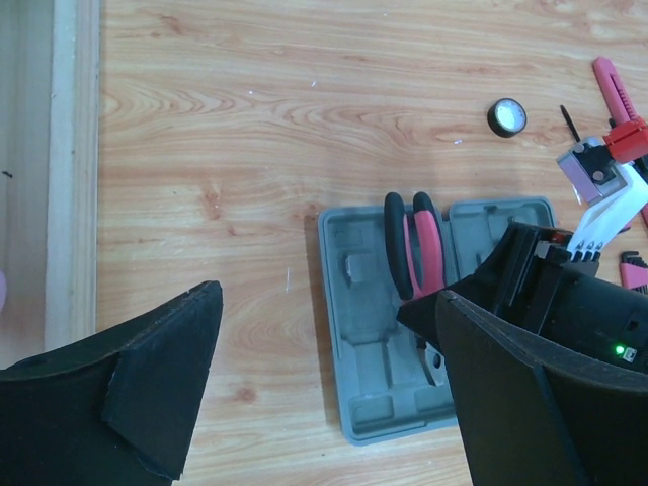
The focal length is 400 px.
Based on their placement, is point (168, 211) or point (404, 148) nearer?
point (168, 211)

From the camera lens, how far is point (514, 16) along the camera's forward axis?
479 millimetres

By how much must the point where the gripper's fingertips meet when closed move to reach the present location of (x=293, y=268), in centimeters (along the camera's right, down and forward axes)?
(-3.3, 0.2, 21.3)

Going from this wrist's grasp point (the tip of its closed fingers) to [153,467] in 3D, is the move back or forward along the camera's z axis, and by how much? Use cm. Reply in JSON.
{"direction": "back", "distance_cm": 5.4}

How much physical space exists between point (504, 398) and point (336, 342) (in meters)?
0.253

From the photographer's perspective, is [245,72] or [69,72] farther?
[245,72]

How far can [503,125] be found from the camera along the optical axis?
0.432m

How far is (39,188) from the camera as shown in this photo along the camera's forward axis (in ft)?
1.049

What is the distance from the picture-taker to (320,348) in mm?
354

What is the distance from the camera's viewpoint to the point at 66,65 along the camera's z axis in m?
0.298

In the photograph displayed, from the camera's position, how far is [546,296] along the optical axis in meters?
0.220

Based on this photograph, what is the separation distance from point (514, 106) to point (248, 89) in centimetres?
29.2

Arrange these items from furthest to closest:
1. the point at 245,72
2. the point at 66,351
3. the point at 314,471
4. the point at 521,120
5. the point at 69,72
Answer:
the point at 521,120
the point at 245,72
the point at 314,471
the point at 69,72
the point at 66,351

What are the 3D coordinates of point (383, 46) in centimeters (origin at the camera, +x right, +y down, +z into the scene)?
(5.8, -21.8, 42.8)

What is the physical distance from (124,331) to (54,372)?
0.031 meters

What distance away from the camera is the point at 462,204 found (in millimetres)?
386

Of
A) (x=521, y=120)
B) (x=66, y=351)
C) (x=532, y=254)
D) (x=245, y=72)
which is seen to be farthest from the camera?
(x=521, y=120)

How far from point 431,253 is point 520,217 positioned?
174 millimetres

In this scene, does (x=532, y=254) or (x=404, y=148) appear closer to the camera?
(x=532, y=254)

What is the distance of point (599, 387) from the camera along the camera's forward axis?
0.198 feet

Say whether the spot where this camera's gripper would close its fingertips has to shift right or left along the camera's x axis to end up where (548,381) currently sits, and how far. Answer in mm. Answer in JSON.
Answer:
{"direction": "right", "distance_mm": 41}

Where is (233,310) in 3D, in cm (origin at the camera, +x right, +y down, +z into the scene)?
(-8.4, 5.5, 34.4)

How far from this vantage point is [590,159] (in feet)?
0.739

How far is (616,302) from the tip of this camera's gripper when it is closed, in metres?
0.168

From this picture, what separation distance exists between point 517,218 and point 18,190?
460 millimetres

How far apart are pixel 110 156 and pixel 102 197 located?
0.038m

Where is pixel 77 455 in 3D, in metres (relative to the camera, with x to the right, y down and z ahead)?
(-0.044, 0.037, 0.069)
